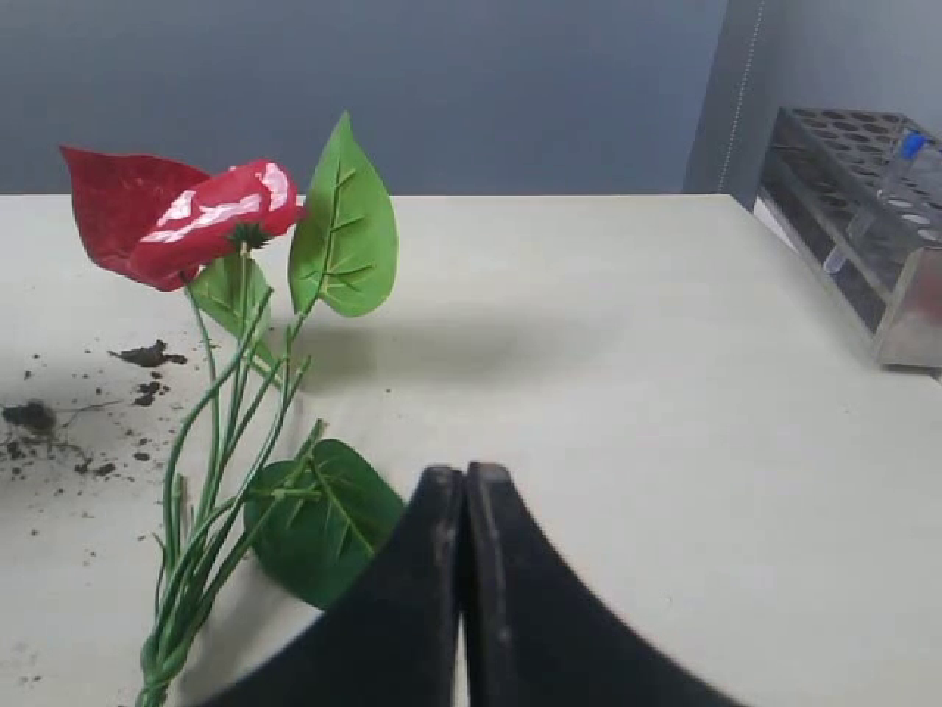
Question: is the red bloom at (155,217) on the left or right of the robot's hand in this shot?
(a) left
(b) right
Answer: a

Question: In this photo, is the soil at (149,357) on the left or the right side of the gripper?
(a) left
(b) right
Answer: a

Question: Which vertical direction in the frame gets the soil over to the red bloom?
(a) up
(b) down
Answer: a

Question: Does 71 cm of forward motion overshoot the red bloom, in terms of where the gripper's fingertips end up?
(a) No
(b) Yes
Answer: b

